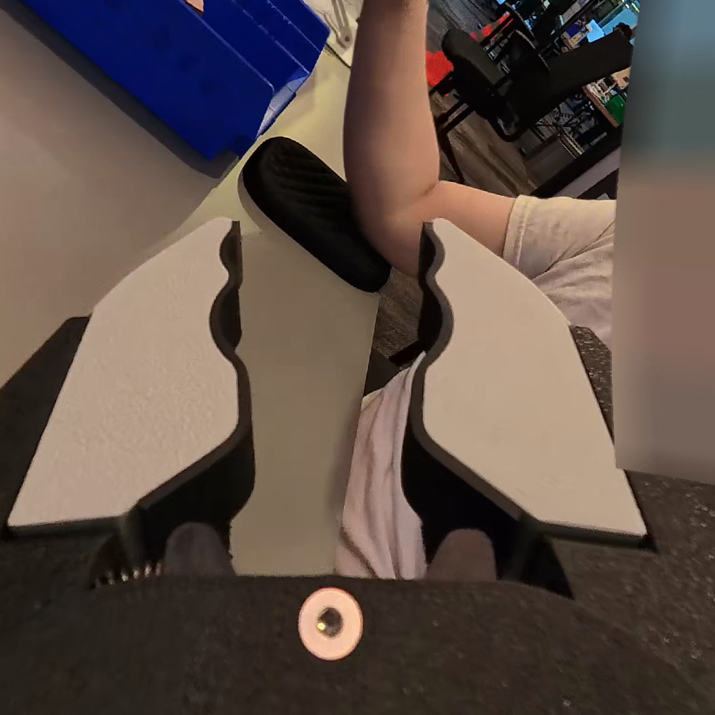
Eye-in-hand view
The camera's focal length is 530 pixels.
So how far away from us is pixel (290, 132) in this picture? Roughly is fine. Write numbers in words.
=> Fifty-six centimetres.
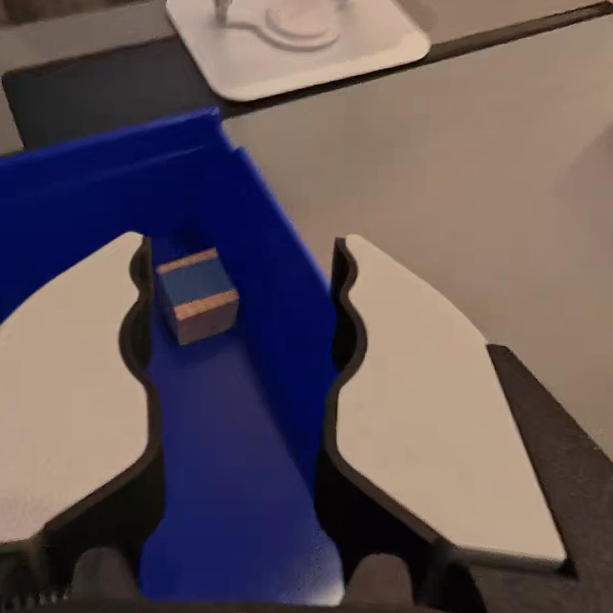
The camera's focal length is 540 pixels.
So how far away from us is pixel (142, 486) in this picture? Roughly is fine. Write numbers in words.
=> Seven centimetres.
